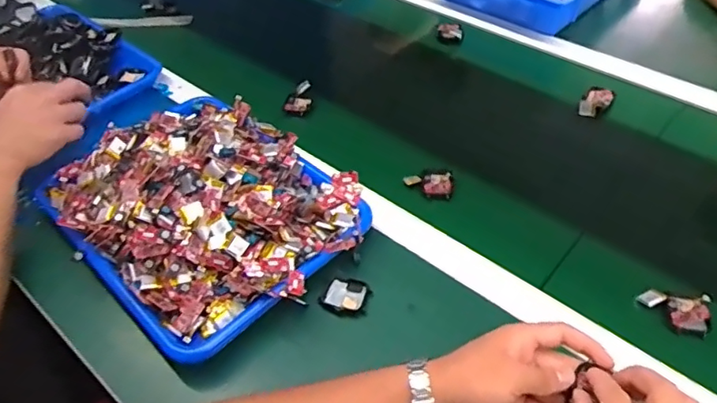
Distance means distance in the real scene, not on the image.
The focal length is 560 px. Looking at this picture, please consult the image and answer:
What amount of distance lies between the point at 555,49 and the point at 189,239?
2.012ft

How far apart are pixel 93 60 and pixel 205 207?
0.410 metres

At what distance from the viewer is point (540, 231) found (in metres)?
0.601

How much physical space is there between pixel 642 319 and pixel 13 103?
0.677 metres

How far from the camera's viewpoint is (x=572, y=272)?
56.8 centimetres

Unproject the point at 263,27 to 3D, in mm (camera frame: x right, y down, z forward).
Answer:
(-148, -271, 876)

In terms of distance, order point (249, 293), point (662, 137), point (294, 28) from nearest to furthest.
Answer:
point (249, 293) → point (662, 137) → point (294, 28)

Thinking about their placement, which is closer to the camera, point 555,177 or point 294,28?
point 555,177

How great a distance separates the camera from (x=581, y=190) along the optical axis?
2.532 ft

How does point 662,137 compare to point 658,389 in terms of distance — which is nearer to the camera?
point 658,389

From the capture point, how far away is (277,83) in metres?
0.906

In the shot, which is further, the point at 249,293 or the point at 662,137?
the point at 662,137

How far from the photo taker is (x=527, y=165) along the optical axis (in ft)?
2.585

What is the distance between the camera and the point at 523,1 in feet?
2.761

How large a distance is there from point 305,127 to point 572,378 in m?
0.461

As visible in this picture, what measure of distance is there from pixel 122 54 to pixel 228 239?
0.454m

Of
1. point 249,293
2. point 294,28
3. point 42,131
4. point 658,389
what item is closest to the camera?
point 658,389

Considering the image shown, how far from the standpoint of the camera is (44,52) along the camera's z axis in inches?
32.25

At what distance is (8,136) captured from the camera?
0.573m

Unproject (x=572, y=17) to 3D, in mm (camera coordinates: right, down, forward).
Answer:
(319, -275, 842)

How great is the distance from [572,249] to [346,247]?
0.236 meters

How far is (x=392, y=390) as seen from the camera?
42.8 cm

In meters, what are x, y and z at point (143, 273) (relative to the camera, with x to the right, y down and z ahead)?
(-0.209, 0.069, 0.546)
